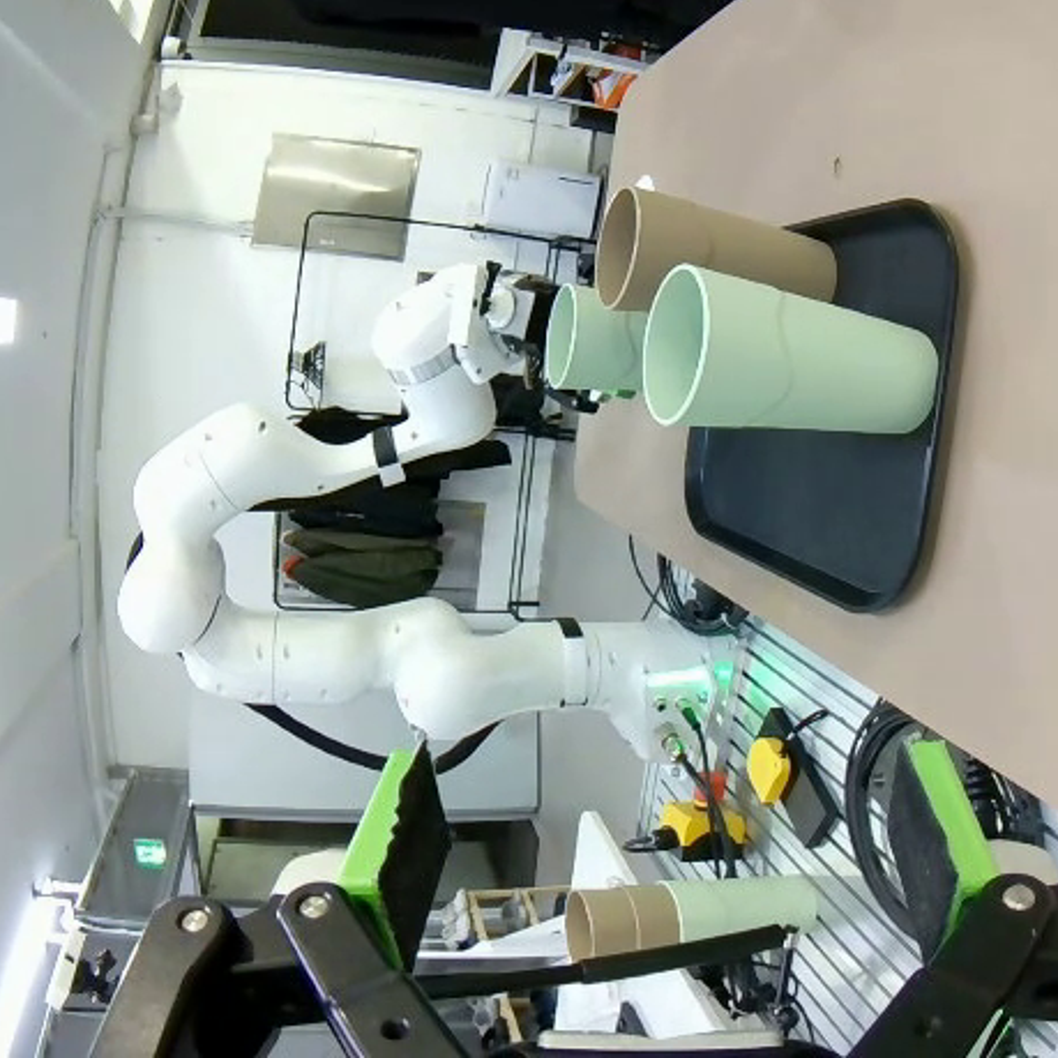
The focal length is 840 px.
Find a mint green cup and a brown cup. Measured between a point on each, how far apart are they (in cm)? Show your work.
Mint green cup: at (741, 353), depth ≈ 40.9 cm
Brown cup: at (653, 233), depth ≈ 50.8 cm
Difference in the image plane ≈ 10.8 cm
Depth difference = 50.8 - 40.9 = 9.9 cm
Total distance = √(difference in the image plane² + depth difference²) = √(10.8² + 9.9²) = 14.7 cm
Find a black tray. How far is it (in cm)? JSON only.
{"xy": [828, 510], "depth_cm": 57.7}
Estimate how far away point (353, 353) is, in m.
3.93
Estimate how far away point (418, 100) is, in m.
3.83
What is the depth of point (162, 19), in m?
3.29
